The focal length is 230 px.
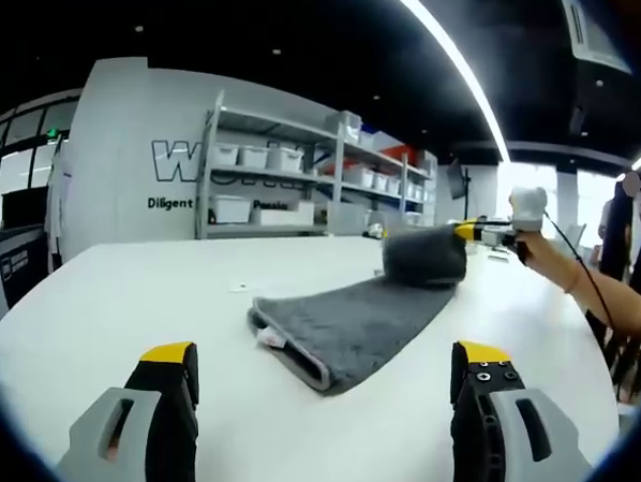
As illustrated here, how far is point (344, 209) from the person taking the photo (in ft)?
8.150

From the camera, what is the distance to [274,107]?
2665 mm

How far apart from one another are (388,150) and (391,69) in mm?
2248

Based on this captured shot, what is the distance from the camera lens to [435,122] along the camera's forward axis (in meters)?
3.435

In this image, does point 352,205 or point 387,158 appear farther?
point 387,158

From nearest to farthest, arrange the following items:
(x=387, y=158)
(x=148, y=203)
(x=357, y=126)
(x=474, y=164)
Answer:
(x=148, y=203)
(x=357, y=126)
(x=387, y=158)
(x=474, y=164)

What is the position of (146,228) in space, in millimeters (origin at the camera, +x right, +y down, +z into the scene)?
(-1860, -149, 1908)

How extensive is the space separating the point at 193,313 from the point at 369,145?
3.295 meters

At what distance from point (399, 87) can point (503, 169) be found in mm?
4208

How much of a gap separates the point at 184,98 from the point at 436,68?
3.014 m

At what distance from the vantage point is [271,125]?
2.219 metres

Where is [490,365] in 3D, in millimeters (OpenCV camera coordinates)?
(73, 53, 66)

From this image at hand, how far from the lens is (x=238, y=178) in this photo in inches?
99.05

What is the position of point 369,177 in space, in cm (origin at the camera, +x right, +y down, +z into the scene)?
(69.0, -90.1, 310.3)

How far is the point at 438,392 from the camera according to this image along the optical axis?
146 millimetres

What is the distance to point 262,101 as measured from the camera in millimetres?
2539

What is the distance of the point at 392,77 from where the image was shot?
2.316 m

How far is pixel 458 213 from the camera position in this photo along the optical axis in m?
4.846

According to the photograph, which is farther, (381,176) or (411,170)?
(411,170)

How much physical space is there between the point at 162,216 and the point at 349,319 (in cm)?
249.3

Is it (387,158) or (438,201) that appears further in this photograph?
(438,201)

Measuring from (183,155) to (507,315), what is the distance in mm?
2772

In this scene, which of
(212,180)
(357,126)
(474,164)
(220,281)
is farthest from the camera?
(474,164)
